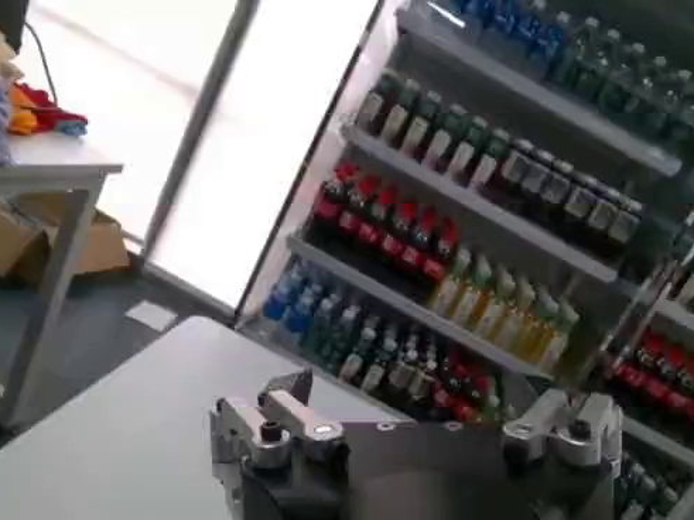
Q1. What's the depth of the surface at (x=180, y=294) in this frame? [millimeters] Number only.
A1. 2188

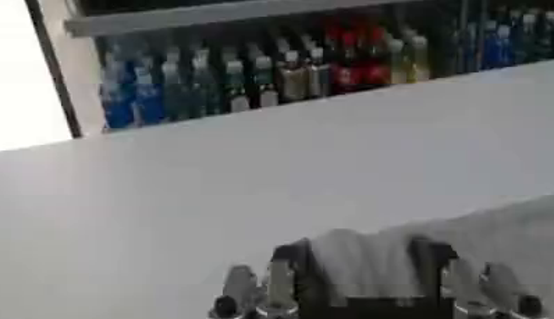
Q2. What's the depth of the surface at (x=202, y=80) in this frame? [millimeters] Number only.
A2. 1060

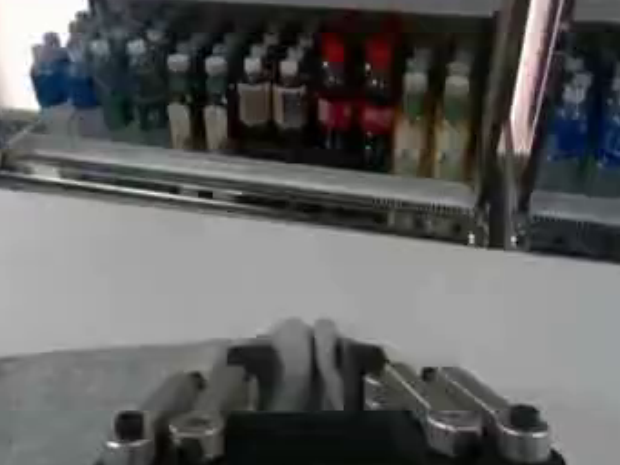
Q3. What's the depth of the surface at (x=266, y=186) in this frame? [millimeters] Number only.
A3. 1075

